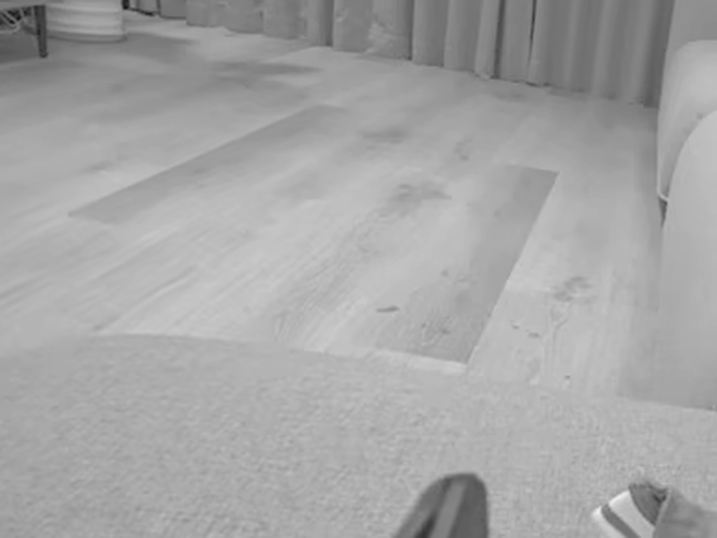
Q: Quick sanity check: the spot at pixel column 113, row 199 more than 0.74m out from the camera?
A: yes
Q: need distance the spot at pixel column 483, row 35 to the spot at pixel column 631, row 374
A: 2.62m
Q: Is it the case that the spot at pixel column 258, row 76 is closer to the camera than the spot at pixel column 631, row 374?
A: no
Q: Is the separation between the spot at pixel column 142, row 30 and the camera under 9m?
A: yes
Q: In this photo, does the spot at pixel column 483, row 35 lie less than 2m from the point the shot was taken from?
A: no
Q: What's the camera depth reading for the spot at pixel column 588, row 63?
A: 3.55m
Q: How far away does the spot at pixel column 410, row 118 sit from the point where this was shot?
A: 2.75m
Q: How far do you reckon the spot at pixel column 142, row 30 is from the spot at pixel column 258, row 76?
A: 0.73m
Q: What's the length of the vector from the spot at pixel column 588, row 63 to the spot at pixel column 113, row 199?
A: 2.27m
